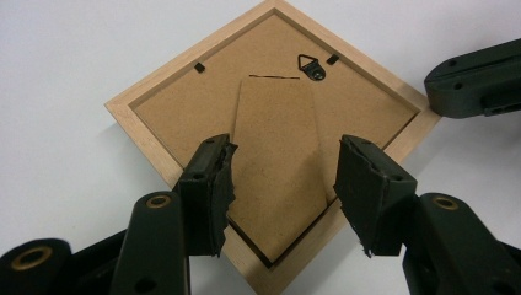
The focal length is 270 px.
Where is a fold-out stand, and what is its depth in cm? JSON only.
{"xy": [279, 160], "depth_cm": 11.8}
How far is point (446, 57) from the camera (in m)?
0.180
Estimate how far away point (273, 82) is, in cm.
13.8
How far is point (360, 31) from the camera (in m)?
0.192
